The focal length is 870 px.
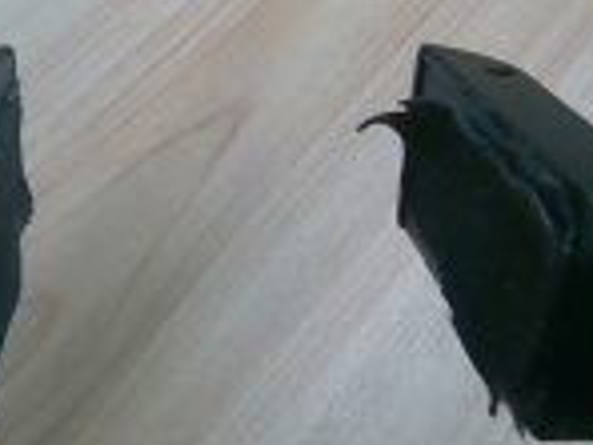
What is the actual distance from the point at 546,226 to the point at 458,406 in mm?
90

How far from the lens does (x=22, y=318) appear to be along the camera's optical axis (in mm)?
146

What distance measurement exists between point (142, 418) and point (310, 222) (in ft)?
0.151

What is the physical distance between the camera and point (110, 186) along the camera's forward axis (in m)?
0.153

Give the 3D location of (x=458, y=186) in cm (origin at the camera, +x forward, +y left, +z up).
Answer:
(9.7, -1.7, 0.4)

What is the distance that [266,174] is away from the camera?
0.162 meters

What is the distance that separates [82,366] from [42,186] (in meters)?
0.032

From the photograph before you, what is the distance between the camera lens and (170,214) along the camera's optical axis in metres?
0.156

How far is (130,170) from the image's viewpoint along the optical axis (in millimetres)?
155

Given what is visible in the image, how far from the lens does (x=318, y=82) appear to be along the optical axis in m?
0.168

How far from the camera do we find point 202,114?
160mm

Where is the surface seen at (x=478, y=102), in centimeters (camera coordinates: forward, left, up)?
(9.5, -1.9, 1.3)

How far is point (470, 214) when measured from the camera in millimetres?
95

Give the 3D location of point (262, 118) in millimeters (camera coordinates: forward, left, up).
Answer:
(164, 7, 20)

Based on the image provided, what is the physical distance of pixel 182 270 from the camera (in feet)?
0.508

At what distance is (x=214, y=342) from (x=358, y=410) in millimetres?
28
